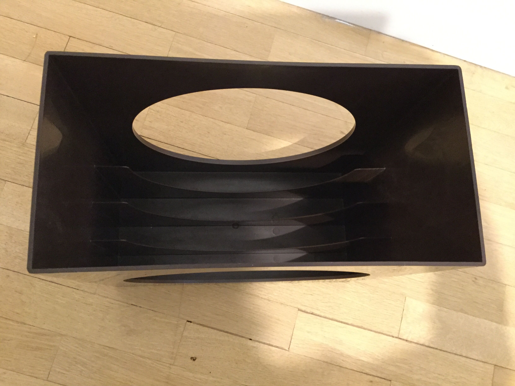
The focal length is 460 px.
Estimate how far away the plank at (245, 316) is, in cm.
69.8
